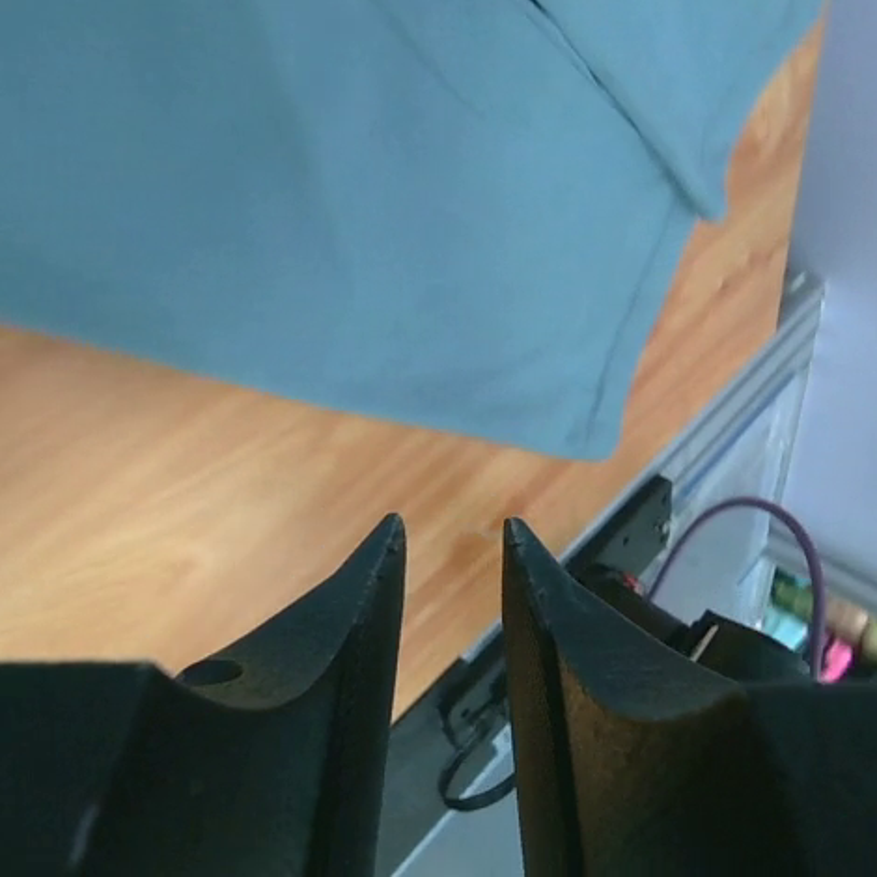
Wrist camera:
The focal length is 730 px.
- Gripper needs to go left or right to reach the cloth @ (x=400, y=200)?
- Left, I think.
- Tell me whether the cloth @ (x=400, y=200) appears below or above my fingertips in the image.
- In the image, the cloth @ (x=400, y=200) is above the fingertips.
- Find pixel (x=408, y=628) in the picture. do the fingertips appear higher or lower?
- The fingertips are higher in the picture.
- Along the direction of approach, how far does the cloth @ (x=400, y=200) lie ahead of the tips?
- About 0.114 metres, forward only.
